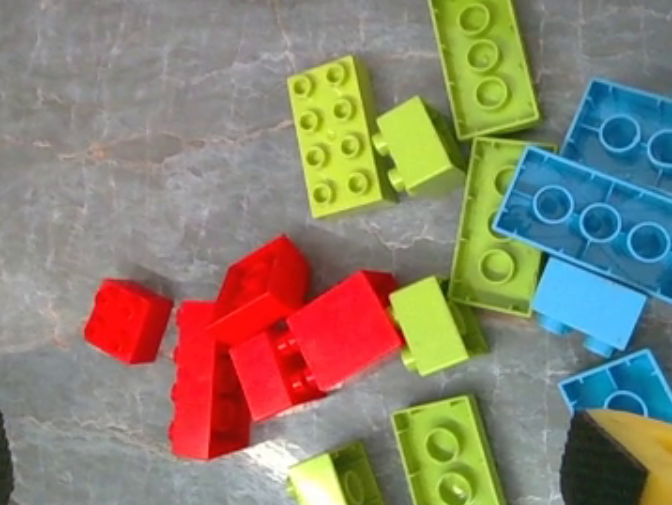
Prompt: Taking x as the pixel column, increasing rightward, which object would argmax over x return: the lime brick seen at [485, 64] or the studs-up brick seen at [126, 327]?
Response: the lime brick

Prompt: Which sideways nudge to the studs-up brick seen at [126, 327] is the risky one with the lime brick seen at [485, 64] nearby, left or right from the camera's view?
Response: right

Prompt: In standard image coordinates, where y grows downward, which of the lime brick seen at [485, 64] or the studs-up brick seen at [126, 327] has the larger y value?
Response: the studs-up brick

